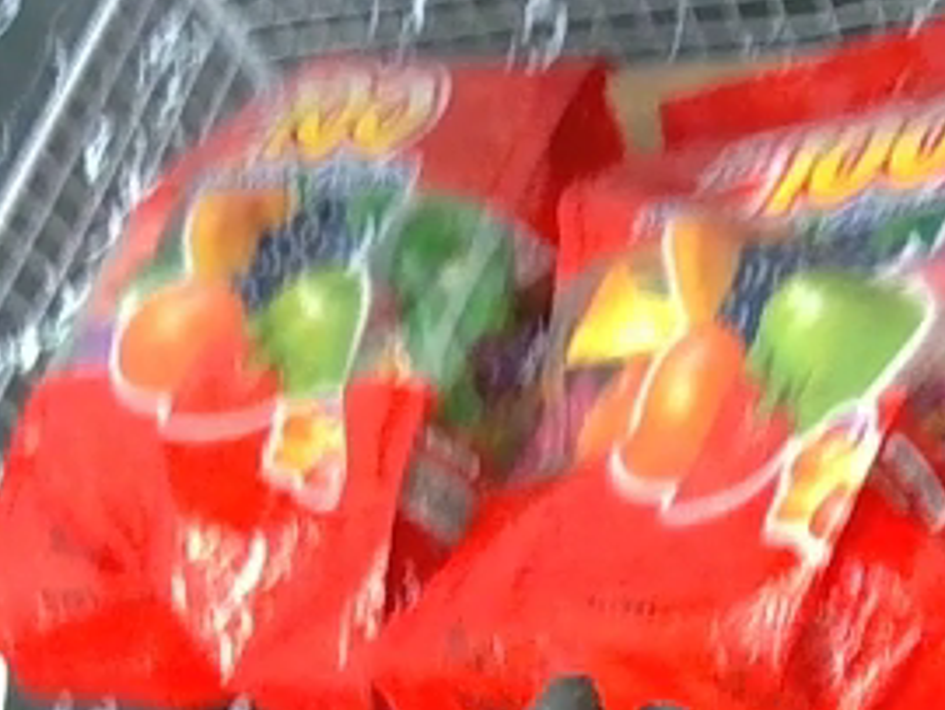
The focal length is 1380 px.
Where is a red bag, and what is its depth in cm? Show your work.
Pixel: (274, 407)
Endpoints: (177, 708), (392, 64)
Apparent span = sqrt((392 - 177)^2 + (708 - 64)^2) = 679 px
True span: about 16.7 cm
Distance = focal length * true span / apparent span = 1380 * 16.7 / 679 = 33.9 cm
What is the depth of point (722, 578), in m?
0.227
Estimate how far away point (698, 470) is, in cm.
24.2
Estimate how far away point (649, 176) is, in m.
0.303
